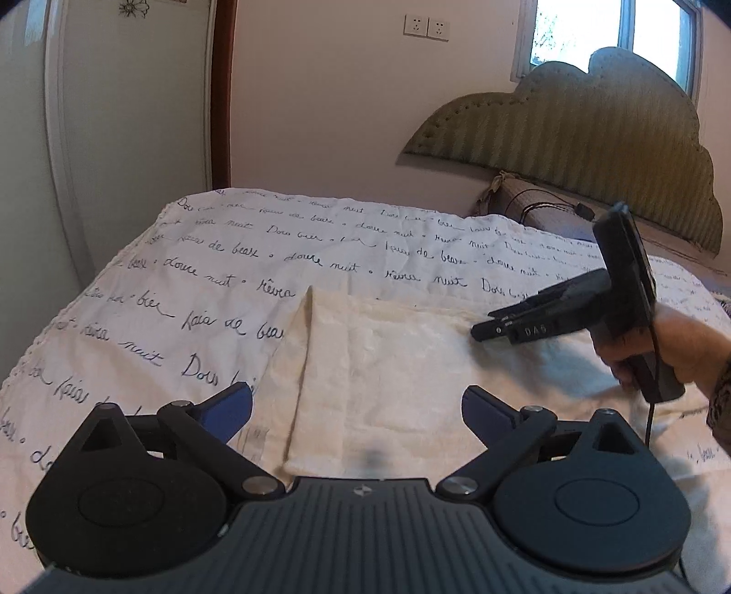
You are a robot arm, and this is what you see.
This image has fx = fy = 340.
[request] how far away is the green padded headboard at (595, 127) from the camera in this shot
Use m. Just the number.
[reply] 1.019
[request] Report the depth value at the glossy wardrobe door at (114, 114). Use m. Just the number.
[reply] 0.590
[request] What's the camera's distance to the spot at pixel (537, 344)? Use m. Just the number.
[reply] 0.330
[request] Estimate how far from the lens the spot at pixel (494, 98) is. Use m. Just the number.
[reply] 1.044
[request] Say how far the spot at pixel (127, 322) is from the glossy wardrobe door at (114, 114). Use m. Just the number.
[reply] 0.719
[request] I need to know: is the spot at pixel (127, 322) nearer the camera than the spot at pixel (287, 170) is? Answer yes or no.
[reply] yes
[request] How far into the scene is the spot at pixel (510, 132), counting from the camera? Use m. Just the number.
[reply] 1.105
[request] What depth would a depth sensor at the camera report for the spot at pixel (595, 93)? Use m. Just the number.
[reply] 0.936
